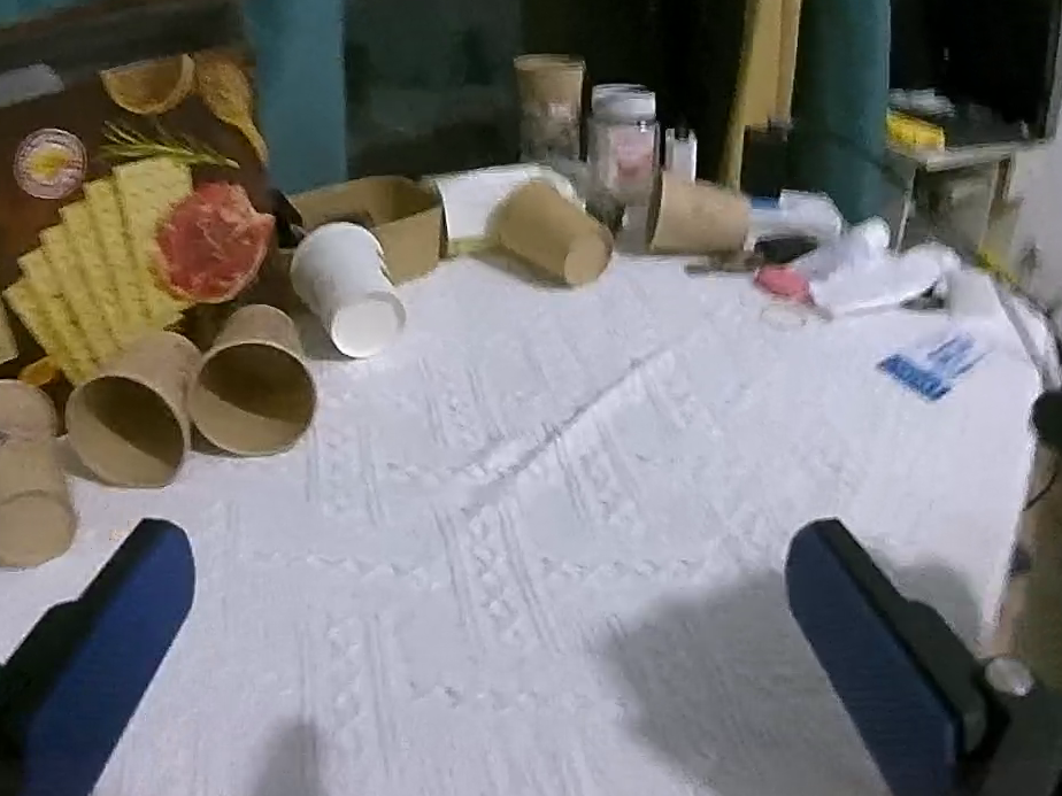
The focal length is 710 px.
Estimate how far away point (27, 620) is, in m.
0.272
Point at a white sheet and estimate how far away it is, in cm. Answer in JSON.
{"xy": [492, 721], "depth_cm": 24.9}
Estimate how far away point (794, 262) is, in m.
0.585
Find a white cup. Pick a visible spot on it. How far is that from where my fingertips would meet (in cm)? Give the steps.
Where the fingertips would meet: at (485, 504), depth ≈ 13.1 cm
White cup: at (338, 270), depth ≈ 48.4 cm
Forward = object depth - fingertip depth = 48.4 - 13.1 = 35.3 cm
Right of the fingertips ≈ -10.3 cm
Down from the fingertips ≈ -6.9 cm
Total distance = √(forward² + right² + down²) = √(35.3² + (-10.3)² + (-6.9)²) = 37.4 cm
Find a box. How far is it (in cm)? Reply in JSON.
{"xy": [390, 193], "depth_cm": 63.9}
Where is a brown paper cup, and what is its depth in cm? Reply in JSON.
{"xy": [255, 389], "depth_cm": 42.7}
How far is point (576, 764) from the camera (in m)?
0.230
